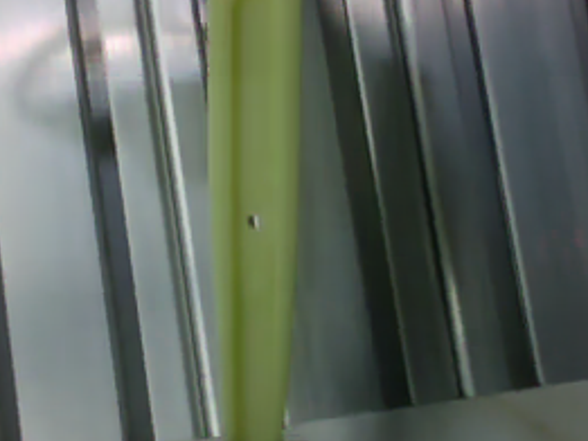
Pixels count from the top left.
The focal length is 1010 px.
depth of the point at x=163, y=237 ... 32 cm.
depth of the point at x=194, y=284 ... 31 cm.
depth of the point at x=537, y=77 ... 32 cm.
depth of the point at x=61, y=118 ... 32 cm.
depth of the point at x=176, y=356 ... 31 cm.
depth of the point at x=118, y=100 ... 32 cm.
